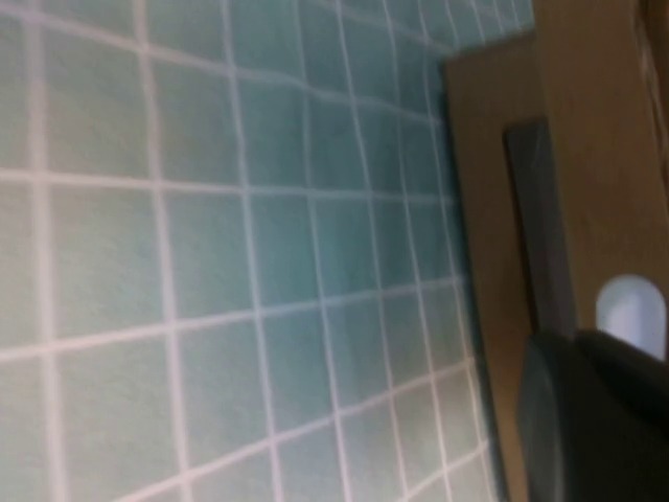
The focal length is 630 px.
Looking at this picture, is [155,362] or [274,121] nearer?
[155,362]

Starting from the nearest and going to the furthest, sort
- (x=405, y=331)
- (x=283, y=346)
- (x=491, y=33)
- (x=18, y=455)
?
1. (x=18, y=455)
2. (x=283, y=346)
3. (x=405, y=331)
4. (x=491, y=33)

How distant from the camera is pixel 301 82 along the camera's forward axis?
0.928 ft

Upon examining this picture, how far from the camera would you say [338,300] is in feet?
0.935

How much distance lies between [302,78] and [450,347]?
0.557 feet

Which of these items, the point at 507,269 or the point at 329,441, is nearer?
the point at 329,441

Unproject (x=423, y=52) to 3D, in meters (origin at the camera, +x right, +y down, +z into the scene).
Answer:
(0.057, -0.122, 0.375)

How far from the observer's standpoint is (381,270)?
0.311 metres

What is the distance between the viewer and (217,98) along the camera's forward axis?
243 mm

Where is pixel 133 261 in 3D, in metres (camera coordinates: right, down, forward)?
(-0.063, 0.001, 0.206)

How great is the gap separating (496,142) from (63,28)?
23.9cm

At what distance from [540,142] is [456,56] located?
0.072 meters

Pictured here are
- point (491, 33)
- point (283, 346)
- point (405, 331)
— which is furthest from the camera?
point (491, 33)

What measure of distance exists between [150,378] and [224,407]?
34 millimetres

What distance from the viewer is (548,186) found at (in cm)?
34.9

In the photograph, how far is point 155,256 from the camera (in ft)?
0.697

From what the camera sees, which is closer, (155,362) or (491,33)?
(155,362)

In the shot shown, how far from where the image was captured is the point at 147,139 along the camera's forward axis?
0.712ft

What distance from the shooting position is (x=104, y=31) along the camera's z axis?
0.212m

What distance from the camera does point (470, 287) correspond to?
1.255 ft

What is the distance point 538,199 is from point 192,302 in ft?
0.705

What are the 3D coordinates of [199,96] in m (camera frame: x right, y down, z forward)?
(-0.048, -0.061, 0.237)

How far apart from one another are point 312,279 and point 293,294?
0.042ft
